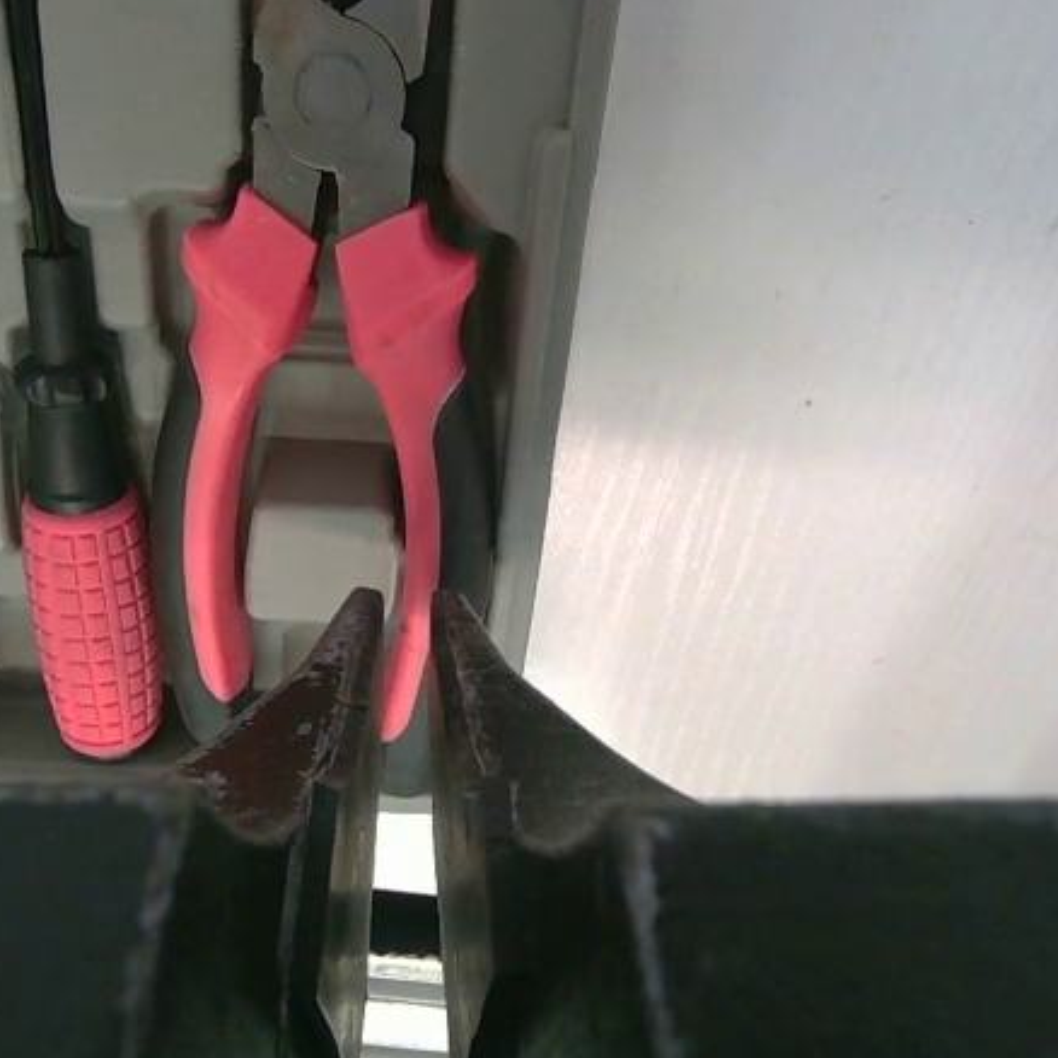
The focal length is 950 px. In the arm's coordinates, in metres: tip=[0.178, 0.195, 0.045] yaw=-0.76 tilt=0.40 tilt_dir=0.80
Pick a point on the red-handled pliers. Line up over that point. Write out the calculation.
Red-handled pliers: pixel (341, 68)
Where the gripper would land: (403, 553)
Offset right in the picture ≈ -0.009 m
Offset up in the picture ≈ 0.076 m
Picture right, in the arm's axes = (cos(yaw), sin(yaw)) = (cos(-0.76), sin(-0.76)) = (0.725, -0.689)
Picture up, in the arm's axes = (-sin(yaw), cos(yaw)) = (0.689, 0.725)
Move = offset right × picture right + offset up × picture up = -0.009 × (0.725, -0.689) + 0.076 × (0.689, 0.725) = (0.046, 0.061) m
New position = tip + move = (0.178, 0.195) + (0.046, 0.061) = (0.224, 0.256) m
Length of the move = √(0.046² + 0.061²) = 0.076 m
Lined up before moving (within 0.02 m)? 0.076 ≥ 0.02, so no
